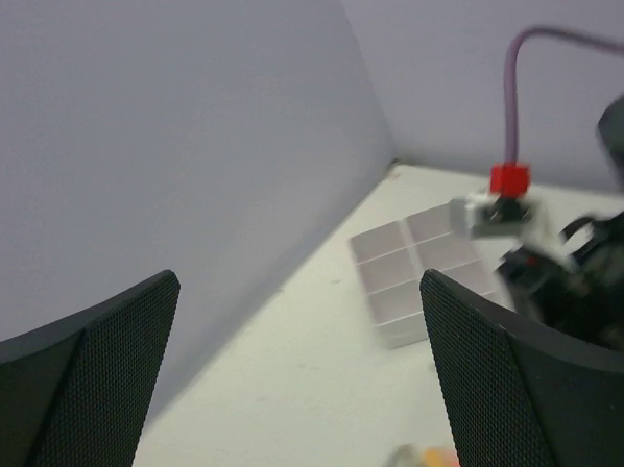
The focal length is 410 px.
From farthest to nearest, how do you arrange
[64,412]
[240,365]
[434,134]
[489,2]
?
[434,134] > [240,365] > [489,2] > [64,412]

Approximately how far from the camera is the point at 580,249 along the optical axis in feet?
0.849

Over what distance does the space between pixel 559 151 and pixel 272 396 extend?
0.699 meters

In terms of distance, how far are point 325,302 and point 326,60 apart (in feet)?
1.673

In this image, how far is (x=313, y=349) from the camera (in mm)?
729

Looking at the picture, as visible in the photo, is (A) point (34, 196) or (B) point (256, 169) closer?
(A) point (34, 196)

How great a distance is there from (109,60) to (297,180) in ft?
1.368

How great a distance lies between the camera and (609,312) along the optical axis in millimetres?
246

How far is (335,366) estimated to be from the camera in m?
0.684

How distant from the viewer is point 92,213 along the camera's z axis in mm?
641

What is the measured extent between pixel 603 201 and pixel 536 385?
0.750m

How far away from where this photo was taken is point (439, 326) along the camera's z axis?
0.128 metres

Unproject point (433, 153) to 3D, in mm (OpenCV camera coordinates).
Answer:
(302, -198, 1005)

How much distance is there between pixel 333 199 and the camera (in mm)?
963

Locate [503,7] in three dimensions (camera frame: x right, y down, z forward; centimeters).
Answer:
(31.4, -37.0, 65.4)

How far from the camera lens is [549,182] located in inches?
29.79

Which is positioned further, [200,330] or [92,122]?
[200,330]

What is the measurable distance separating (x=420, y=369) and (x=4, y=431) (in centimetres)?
60.7

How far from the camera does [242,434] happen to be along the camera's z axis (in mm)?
672

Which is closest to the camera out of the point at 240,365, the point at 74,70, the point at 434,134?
the point at 74,70

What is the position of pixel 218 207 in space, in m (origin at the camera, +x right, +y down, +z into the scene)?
(-0.178, -0.049, 0.778)

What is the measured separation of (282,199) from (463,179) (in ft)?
1.281

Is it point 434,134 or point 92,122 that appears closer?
point 92,122
